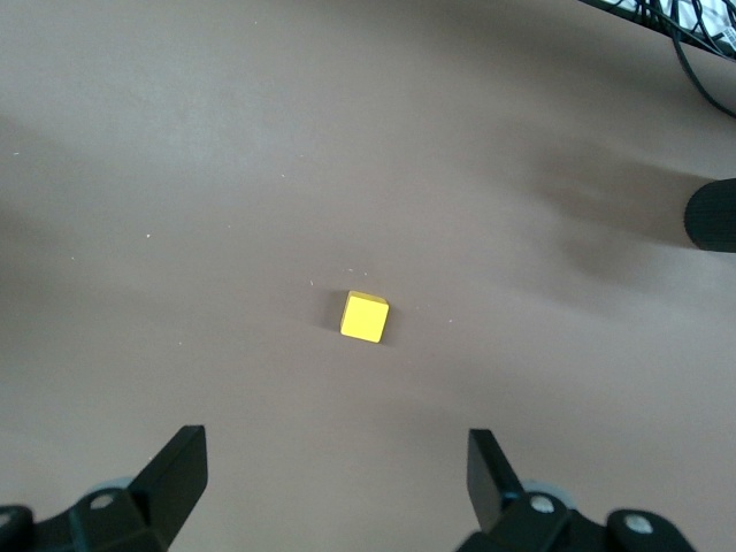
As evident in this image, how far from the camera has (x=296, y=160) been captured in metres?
0.571

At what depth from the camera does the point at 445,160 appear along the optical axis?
0.579 meters

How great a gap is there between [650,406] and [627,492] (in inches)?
5.27

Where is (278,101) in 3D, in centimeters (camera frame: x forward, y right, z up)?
(56.1, -11.6, 22.3)

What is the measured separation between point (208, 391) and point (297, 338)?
142 millimetres

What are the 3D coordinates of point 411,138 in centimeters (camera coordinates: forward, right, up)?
(57.4, 5.2, 18.0)

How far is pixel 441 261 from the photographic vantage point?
595 mm

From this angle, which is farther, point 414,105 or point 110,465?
point 110,465

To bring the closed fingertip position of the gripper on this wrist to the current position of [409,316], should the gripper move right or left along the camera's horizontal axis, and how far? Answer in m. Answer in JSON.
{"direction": "right", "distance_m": 0.064}

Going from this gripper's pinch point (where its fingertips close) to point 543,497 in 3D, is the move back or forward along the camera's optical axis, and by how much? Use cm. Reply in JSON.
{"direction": "back", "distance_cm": 5.8}

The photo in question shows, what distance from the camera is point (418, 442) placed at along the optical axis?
0.624 m

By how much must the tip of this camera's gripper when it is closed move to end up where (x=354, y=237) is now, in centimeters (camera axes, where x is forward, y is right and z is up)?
(42.2, -1.0, 11.3)

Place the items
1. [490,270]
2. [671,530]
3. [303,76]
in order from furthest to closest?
[490,270]
[303,76]
[671,530]

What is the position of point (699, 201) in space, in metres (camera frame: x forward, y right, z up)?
(0.577, 0.431, 0.100)

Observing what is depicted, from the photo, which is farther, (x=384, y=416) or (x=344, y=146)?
(x=384, y=416)

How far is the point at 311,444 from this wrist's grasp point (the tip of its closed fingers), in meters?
0.491

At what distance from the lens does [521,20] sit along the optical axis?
1.843 ft

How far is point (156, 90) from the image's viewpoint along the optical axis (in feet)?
1.817

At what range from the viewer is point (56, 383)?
59.1cm

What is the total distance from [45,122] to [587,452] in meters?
0.851

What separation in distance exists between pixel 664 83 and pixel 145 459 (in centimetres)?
86.2

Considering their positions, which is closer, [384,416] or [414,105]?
[414,105]

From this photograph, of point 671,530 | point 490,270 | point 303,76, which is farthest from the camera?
point 490,270

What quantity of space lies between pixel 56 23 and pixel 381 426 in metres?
0.658

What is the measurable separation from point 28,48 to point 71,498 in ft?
1.941

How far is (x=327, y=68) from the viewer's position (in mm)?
559

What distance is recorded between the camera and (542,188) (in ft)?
1.931
